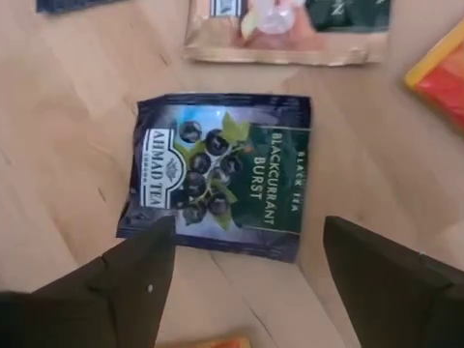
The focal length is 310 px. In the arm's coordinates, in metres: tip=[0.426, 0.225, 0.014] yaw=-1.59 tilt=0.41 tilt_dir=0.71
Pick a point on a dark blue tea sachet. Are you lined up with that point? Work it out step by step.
Dark blue tea sachet: pixel (218, 174)
Where the gripper would land: (261, 220)
Error right in the picture ≈ -0.017 m
Error up in the picture ≈ 0.018 m
Picture right, in the arm's axes = (cos(yaw), sin(yaw)) = (cos(-1.59), sin(-1.59)) = (-0.019, -1.000)
Picture up, in the arm's axes = (-sin(yaw), cos(yaw)) = (1.000, -0.019)
Move = error right × picture right + error up × picture up = -0.017 × (-0.019, -1.000) + 0.018 × (1.000, -0.019) = (0.018, 0.017) m
New position = tip + move = (0.426, 0.225) + (0.018, 0.017) = (0.444, 0.242) m
Length of the move = √(0.018² + 0.017²) = 0.025 m
Lined up (within 0.02 m)? 0.025 ≥ 0.02, so no
